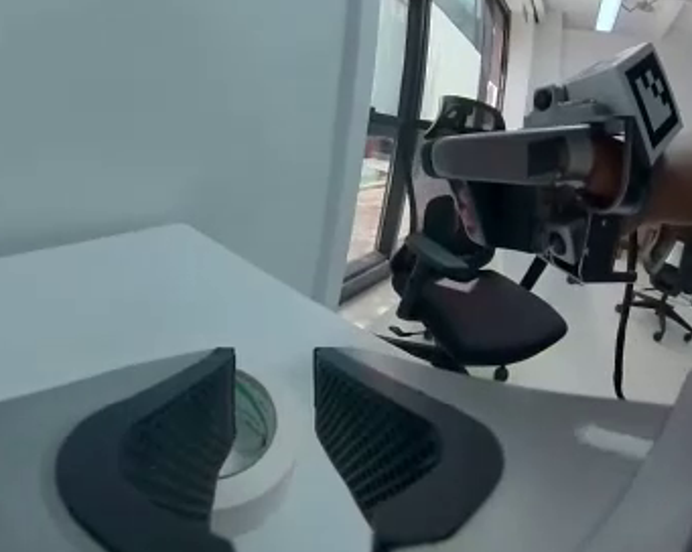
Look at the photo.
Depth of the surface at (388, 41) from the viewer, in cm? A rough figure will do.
132

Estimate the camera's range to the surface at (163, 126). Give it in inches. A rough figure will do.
17

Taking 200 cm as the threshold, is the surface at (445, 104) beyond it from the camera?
no

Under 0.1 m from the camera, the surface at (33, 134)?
no

